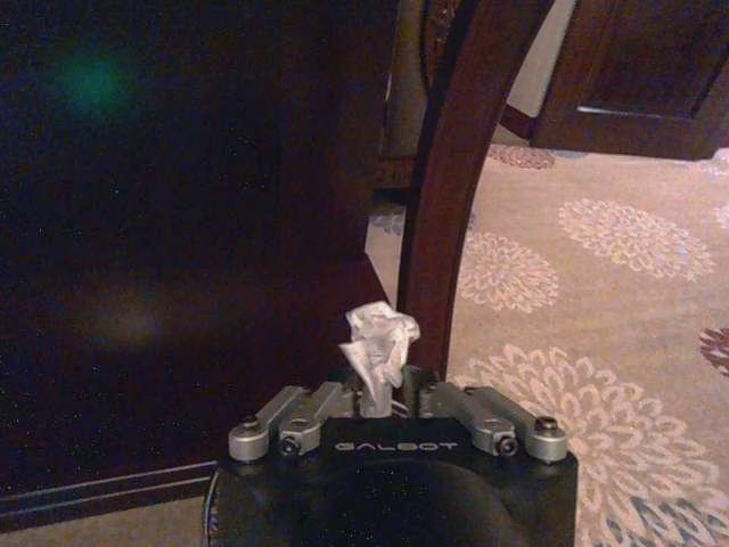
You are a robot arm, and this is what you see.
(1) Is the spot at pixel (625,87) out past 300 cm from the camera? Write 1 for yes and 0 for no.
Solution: 0
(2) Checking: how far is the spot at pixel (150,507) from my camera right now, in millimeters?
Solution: 565
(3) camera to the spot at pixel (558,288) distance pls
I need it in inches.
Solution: 40.5
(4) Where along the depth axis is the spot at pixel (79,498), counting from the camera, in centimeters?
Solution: 52.8
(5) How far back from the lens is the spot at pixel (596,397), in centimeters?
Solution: 78.4
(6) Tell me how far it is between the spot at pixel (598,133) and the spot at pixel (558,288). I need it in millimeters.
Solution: 1046
